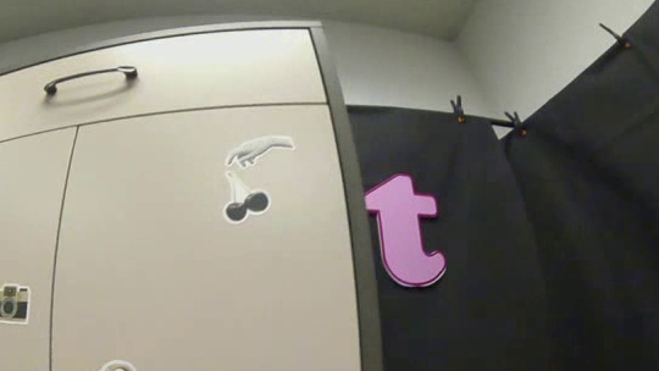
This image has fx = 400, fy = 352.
Say whether the spot at 370,86 is located less than 400 cm from the camera that shot this.
Yep.
For this image, determine the depth of the spot at 421,358. Roughly is fine.
64 cm.
Tell me if the spot at 277,77 is farther away than the spot at 393,67.
Nope.
In this picture, how far from the camera is the spot at 497,249? Roughly is fine.
78 cm.
